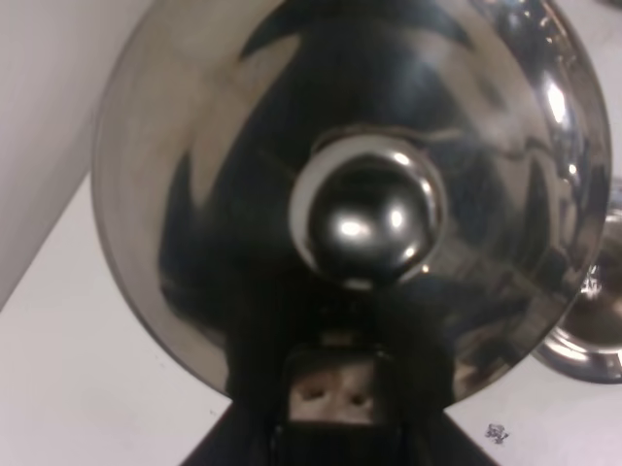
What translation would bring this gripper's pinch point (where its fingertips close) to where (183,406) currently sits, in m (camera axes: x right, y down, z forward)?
(-0.084, 0.072, 0.235)

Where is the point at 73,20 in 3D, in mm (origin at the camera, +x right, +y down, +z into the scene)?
(-156, -139, 382)

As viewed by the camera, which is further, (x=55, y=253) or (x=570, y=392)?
(x=55, y=253)

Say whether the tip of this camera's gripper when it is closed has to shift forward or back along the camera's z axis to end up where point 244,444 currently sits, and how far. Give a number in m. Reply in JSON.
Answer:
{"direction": "back", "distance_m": 0.037}

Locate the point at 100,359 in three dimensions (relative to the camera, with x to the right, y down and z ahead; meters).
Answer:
(-0.136, 0.078, 0.376)

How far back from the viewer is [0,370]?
0.399 m

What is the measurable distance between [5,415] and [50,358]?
0.179ft

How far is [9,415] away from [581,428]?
35.3 cm

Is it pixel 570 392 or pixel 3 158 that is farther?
pixel 3 158

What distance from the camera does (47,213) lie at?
15.23 inches

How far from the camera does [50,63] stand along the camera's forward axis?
1.266ft

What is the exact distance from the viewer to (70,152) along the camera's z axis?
1.255 ft

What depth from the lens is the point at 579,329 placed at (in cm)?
28.8

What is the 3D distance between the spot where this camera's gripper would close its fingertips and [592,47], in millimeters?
243

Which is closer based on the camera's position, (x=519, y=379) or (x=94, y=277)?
(x=519, y=379)

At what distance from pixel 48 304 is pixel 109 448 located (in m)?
0.100

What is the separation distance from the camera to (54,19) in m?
0.384

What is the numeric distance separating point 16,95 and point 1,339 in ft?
0.533

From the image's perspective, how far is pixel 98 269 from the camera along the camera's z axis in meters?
0.375

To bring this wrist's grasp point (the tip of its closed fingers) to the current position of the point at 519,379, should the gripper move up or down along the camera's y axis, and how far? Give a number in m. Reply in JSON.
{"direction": "down", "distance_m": 0.042}

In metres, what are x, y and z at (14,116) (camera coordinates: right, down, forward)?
(-0.199, -0.080, 0.393)

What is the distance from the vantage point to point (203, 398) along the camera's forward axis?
355 mm

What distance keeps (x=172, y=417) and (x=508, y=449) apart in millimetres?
194

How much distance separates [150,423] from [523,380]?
0.725ft

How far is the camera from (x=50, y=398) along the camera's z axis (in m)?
0.388
